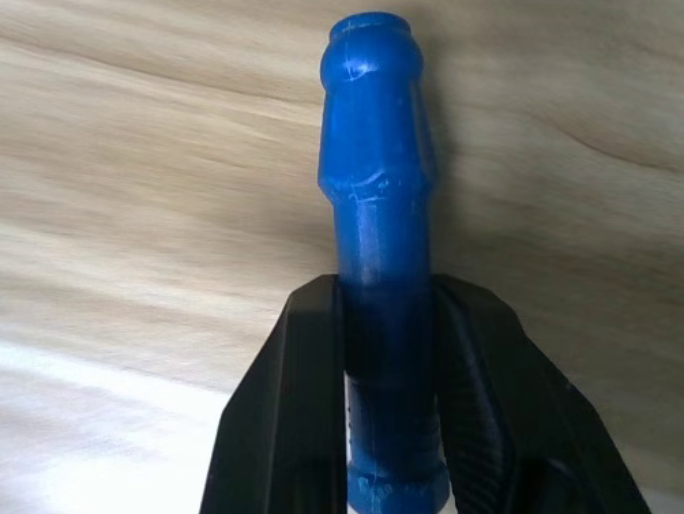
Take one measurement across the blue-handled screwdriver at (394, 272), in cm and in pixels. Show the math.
True span ~ 1.5 cm
Endpoints: (338, 275), (429, 271)
Apparent span = sqrt((429 - 338)**2 + (275 - 271)**2) = 91 px
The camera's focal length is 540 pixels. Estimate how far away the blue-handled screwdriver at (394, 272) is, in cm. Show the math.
Depth = focal length * true span / apparent span = 540 * 1.5 / 91 = 8.9 cm
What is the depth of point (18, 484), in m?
0.12
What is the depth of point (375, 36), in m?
0.09
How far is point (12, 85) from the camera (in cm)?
12.6
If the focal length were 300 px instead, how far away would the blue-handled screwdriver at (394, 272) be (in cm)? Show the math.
Depth = focal length * true span / apparent span = 300 * 1.5 / 91 = 4.9 cm
